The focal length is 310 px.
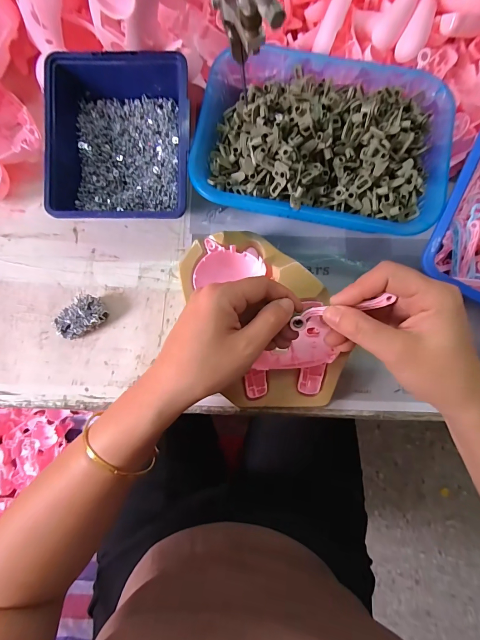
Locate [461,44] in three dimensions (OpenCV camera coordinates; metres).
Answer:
(0.249, -0.309, 0.352)

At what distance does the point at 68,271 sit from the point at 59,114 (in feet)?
0.529

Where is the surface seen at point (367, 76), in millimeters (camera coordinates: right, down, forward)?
(143, -273, 350)

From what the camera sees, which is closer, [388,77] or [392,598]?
[388,77]

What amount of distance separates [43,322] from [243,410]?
9.69 inches

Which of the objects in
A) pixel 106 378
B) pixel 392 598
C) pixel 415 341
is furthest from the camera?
pixel 392 598

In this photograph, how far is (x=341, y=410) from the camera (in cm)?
33.6

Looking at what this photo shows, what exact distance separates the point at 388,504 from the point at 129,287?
102.7cm

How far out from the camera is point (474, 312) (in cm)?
34.1

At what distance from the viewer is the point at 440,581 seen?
0.920 metres

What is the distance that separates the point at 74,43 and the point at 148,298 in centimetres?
27.7

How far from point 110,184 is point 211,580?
0.423 meters

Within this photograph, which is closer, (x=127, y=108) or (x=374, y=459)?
(x=127, y=108)

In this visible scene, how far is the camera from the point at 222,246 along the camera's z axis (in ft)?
1.042

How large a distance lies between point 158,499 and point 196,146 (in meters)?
0.426

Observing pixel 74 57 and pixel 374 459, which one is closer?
pixel 74 57

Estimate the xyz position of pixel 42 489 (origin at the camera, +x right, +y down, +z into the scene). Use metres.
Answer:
(-0.146, 0.125, 0.231)

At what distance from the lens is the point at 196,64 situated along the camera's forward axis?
0.327 m

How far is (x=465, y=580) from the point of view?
905mm

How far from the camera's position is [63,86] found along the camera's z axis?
1.061 feet

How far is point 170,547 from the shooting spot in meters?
0.341

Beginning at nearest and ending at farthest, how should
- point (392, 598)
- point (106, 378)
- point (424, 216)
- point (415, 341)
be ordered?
point (415, 341) < point (424, 216) < point (106, 378) < point (392, 598)

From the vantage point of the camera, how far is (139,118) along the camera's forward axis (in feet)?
1.141
